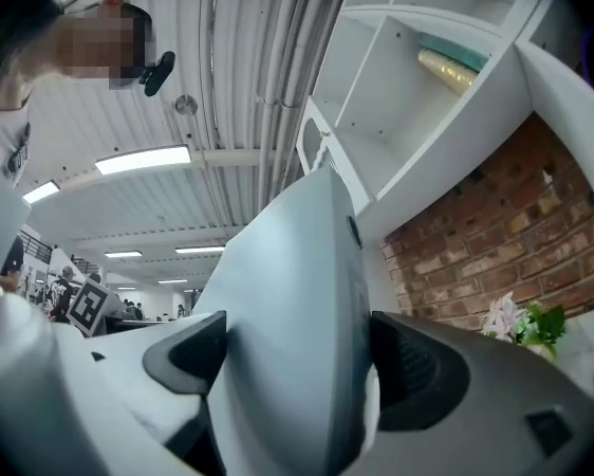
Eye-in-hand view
Query: Okay, pixel <182, 237> versus pixel <422, 123>: which one's closer to the camera?
Result: That's pixel <422, 123>.
Query: How big is the depth gap between pixel <253, 105> and pixel <196, 104>? Answer in meters.
Result: Close to 0.45 m.
Query: Figure out whether pixel <435, 315> or pixel <229, 110> is nearer the camera.
Result: The closer one is pixel <435, 315>.
Query: Pixel <229, 110> and pixel <253, 105>: distance? Answer in meters.
Result: Somewhere around 0.26 m.
Query: What's the camera's distance to pixel <193, 123>? Answer in meters.
Result: That's 1.39 m.
